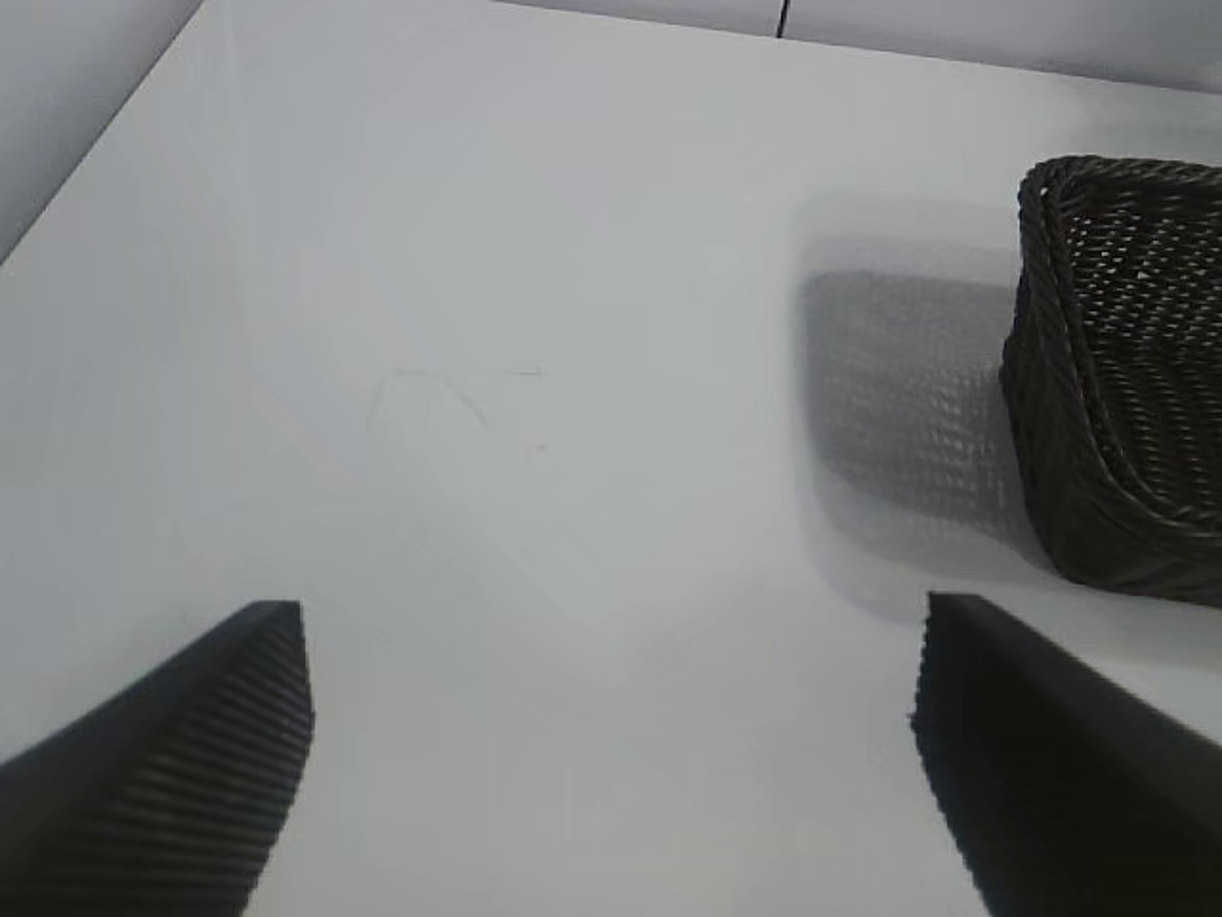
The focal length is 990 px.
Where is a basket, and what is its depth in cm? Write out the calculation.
Pixel: (1127, 365)
Edge pixels: (1110, 159), (1110, 591)
Size in pixels = 591 − 159 = 432 px
Physical size ≈ 19.5 cm
Distance from the camera = focal length × physical size / size in pixels = 990 × 19.5 / 432 = 44.7 cm
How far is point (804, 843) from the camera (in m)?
0.339
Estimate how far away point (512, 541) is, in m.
0.400
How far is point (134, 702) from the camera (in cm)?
9.1
